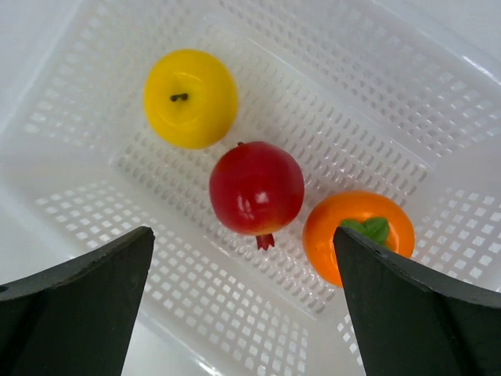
(1) Determine whether the yellow fruit at [190, 90] is narrower than 0.1 meters.
a) No b) Yes
Solution: b)
(2) 0.06 meters wide hole, the red fruit at [256, 187] pass or not
a) Yes b) No
Solution: b)
